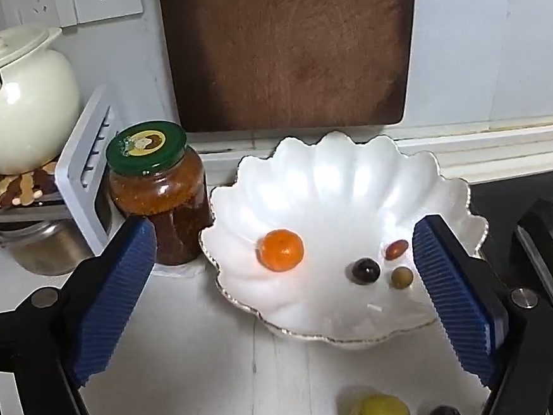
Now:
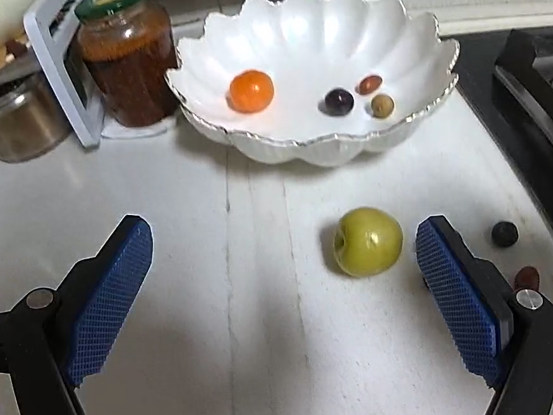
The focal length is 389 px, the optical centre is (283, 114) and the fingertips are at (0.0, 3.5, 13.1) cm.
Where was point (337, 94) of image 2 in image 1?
[364, 266]
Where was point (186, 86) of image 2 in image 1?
[218, 242]
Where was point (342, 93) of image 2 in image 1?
[369, 264]
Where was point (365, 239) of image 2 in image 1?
out of view
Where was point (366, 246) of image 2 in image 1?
out of view
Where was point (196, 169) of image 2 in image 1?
[224, 323]
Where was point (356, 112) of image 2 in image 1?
[381, 282]
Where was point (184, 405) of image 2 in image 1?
out of view
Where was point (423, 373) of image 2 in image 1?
out of view
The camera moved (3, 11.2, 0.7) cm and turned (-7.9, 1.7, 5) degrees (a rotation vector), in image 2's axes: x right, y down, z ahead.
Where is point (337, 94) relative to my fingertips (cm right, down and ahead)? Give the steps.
Same point in image 1: (364, 266)
Lens distortion: too large to triangulate
Depth ≈ 36.8 cm
Right of the camera = (x - centre x) · depth / focal length = (337 - 283) · 36.8 / 389 = 5.1 cm
Down from the camera = (y - centre y) · depth / focal length = (94 - 114) · 36.8 / 389 = -1.9 cm
From the fingertips = (right, down, depth) - fingertips = (5.1, -1.9, 36.8) - (0.0, 3.5, 13.1) = (5.1, -5.4, 23.7) cm
Would the fingertips close on that exact spot? no
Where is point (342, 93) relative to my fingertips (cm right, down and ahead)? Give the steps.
Same point in image 1: (369, 264)
Lens distortion: too large to triangulate
Depth ≈ 37.0 cm
Right of the camera = (x - centre x) · depth / focal length = (342 - 283) · 37.0 / 389 = 5.6 cm
Down from the camera = (y - centre y) · depth / focal length = (93 - 114) · 37.0 / 389 = -2.0 cm
From the fingertips = (right, down, depth) - fingertips = (5.6, -2.0, 37.0) - (0.0, 3.5, 13.1) = (5.6, -5.5, 23.9) cm
Would the fingertips close on that exact spot? no
